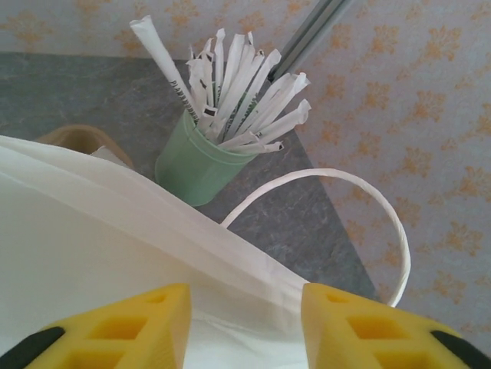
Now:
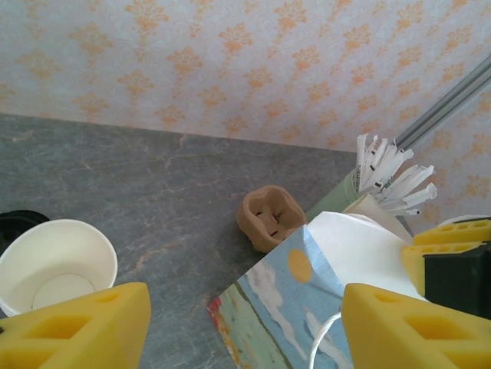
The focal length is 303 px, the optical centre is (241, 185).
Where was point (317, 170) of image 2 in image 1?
hidden
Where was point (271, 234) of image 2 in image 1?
hidden
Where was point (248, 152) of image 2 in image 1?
[65, 74]
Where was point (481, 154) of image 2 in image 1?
[381, 54]
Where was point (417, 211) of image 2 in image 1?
[280, 145]
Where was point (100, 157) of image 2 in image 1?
out of view
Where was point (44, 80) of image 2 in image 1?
out of view
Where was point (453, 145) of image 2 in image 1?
[352, 44]
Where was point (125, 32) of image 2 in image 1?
out of view
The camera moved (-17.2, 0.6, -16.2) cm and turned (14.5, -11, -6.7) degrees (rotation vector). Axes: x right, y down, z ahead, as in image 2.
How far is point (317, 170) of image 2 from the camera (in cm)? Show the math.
Same point in image 1: hidden, so can't triangulate
Depth by eye ≈ 74.2 cm
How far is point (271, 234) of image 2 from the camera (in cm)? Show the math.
Same point in image 1: hidden, so can't triangulate
Depth by eye ≈ 53.2 cm
